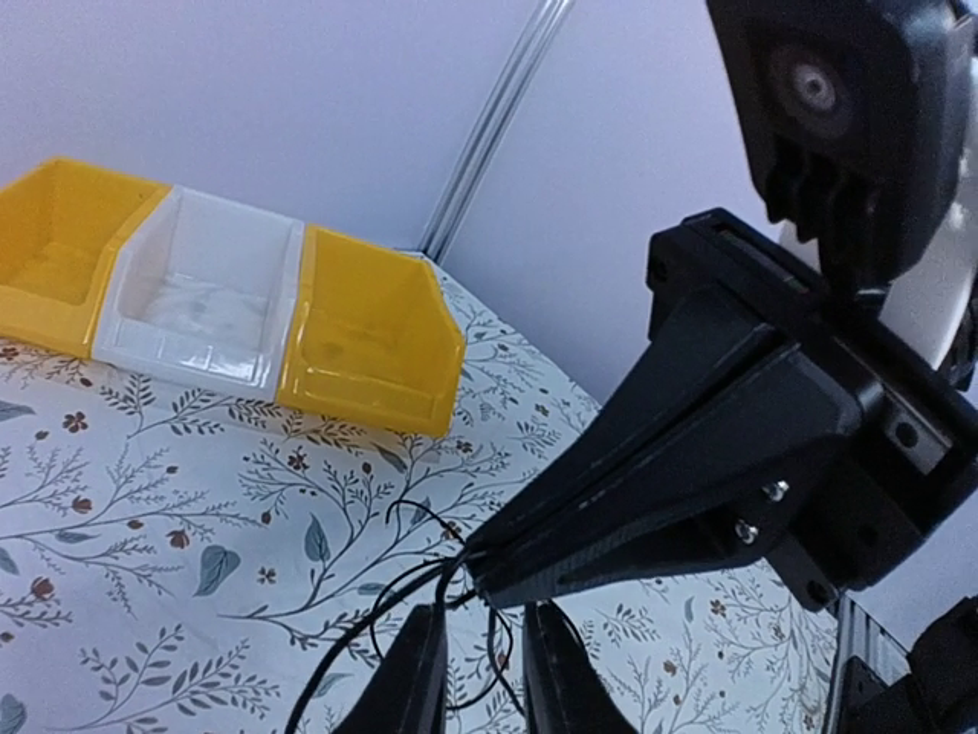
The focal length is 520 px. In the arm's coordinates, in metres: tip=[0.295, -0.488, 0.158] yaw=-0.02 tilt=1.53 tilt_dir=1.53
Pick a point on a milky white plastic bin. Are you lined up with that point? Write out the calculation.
Milky white plastic bin: pixel (199, 306)
Where the gripper would land if lowered straight down: (486, 623)
Offset right in the picture ≈ -0.184 m
Offset up in the picture ≈ 0.295 m
Picture right, in the arm's axes = (cos(yaw), sin(yaw)) = (cos(-0.02), sin(-0.02)) = (1.000, -0.020)
Picture up, in the arm's axes = (-sin(yaw), cos(yaw)) = (0.020, 1.000)
Move = offset right * picture right + offset up * picture up = -0.184 * (1.000, -0.020) + 0.295 * (0.020, 1.000) = (-0.178, 0.299) m
Target = tip + move = (0.295, -0.488) + (-0.178, 0.299) = (0.117, -0.189) m
Length of the move = sqrt((-0.178)^2 + 0.299^2) = 0.348 m
Lined up (within 0.02 m)? 0.348 >= 0.02, so no
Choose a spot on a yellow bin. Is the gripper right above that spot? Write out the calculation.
Yellow bin: pixel (375, 350)
Where the gripper would land if lowered straight down: (486, 623)
Offset right in the picture ≈ -0.034 m
Offset up in the picture ≈ 0.344 m
Picture right, in the arm's axes = (cos(yaw), sin(yaw)) = (cos(-0.02), sin(-0.02)) = (1.000, -0.020)
Picture up, in the arm's axes = (-sin(yaw), cos(yaw)) = (0.020, 1.000)
Move = offset right * picture right + offset up * picture up = -0.034 * (1.000, -0.020) + 0.344 * (0.020, 1.000) = (-0.027, 0.345) m
Target = tip + move = (0.295, -0.488) + (-0.027, 0.345) = (0.268, -0.143) m
Length of the move = sqrt((-0.027)^2 + 0.345^2) = 0.346 m
Lined up (within 0.02 m)? 0.346 >= 0.02, so no
